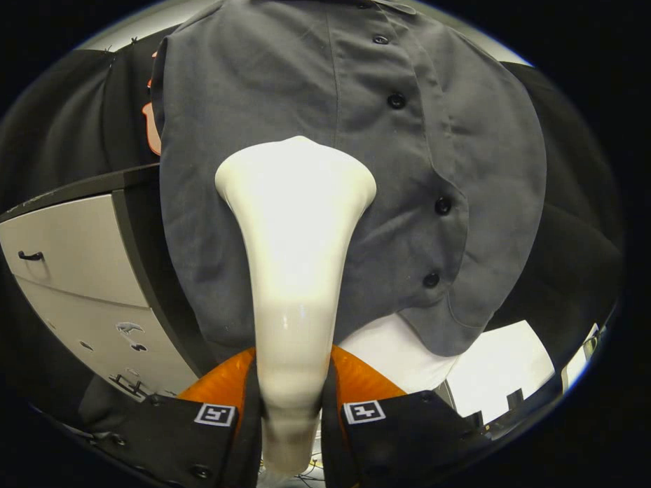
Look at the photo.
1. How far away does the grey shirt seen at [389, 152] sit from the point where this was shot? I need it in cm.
16.2
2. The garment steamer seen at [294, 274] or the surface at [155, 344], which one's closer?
garment steamer seen at [294, 274]
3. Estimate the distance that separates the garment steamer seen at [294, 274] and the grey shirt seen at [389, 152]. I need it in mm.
129
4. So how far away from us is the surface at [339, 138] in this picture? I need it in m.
0.160
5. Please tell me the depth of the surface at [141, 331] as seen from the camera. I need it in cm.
21.7
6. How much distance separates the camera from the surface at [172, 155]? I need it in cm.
13.2
